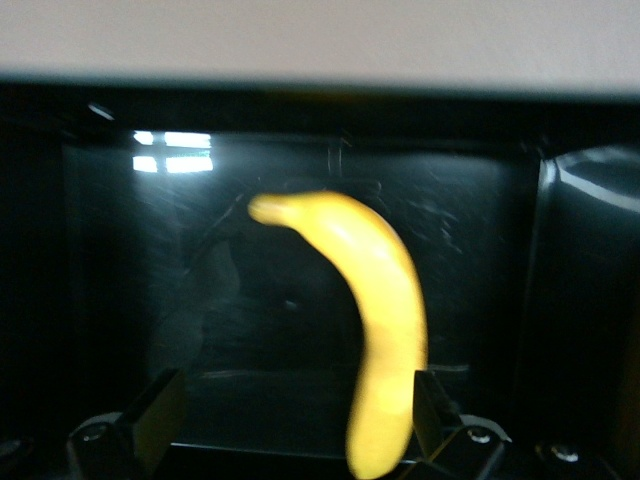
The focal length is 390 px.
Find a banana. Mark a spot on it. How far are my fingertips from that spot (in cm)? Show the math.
Where the fingertips would meet: pixel (298, 390), depth: about 16.4 cm
Banana: pixel (345, 230), depth: about 21.2 cm
Ahead = object depth - fingertip depth = 21.2 - 16.4 = 4.8 cm
Right of the fingertips: about 2.2 cm
Down from the fingertips: about -7.0 cm
Distance = sqrt(ahead^2 + right^2 + down^2) = sqrt(4.8^2 + 2.2^2 + (-7.0)^2) = 8.8 cm
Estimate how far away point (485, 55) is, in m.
0.14
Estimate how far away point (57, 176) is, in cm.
24.1
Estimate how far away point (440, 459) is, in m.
0.09
